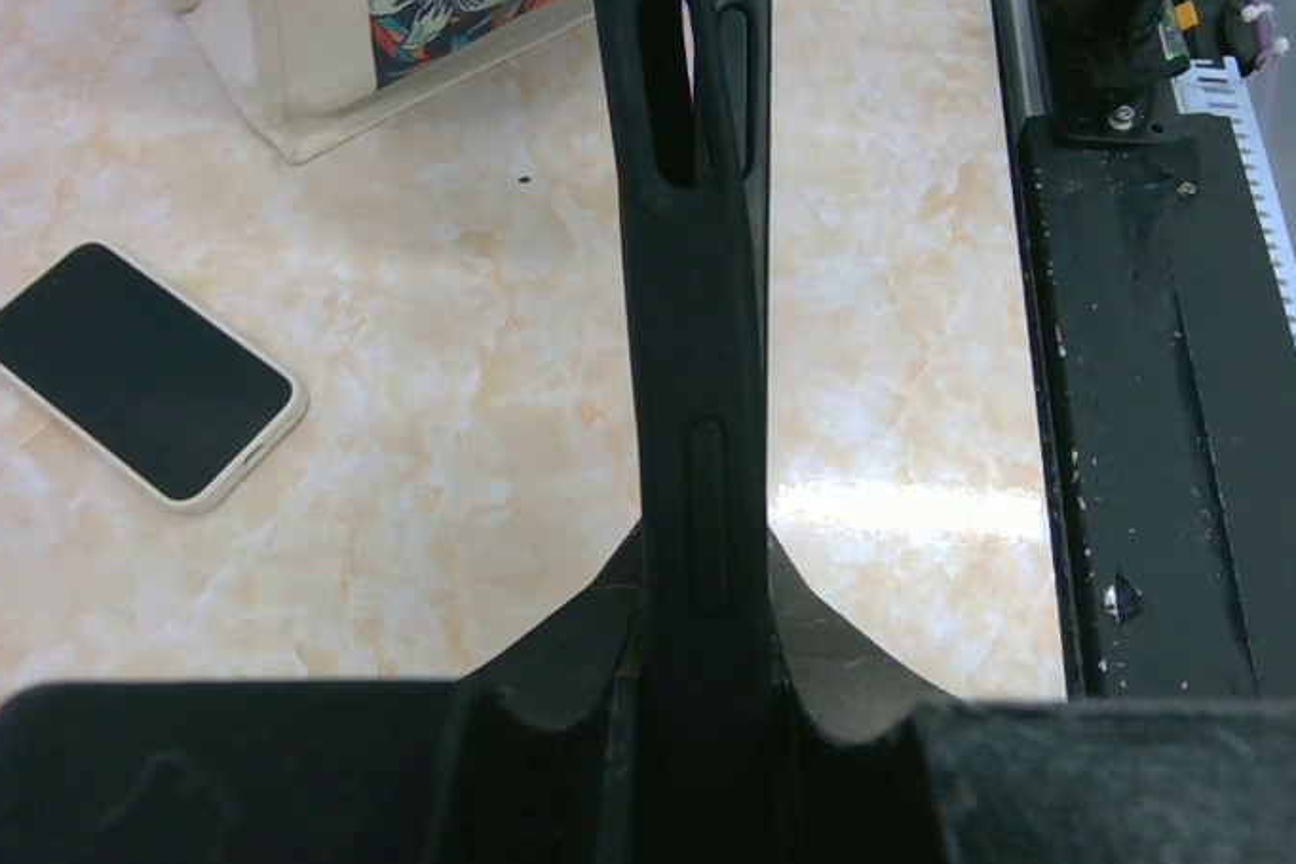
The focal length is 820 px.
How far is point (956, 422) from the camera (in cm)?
38.1
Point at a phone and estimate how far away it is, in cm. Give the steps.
Location: (135, 369)
Opposite edges: (87, 439), (194, 306)
Size in the image = √((194 - 87)² + (439 - 306)²) = 171 px
Real size ≈ 7.4 cm
Distance = focal length · real size / size in the image = 820 · 7.4 / 171 = 35.5 cm
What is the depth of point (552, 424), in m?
0.375
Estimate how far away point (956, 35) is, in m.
0.484
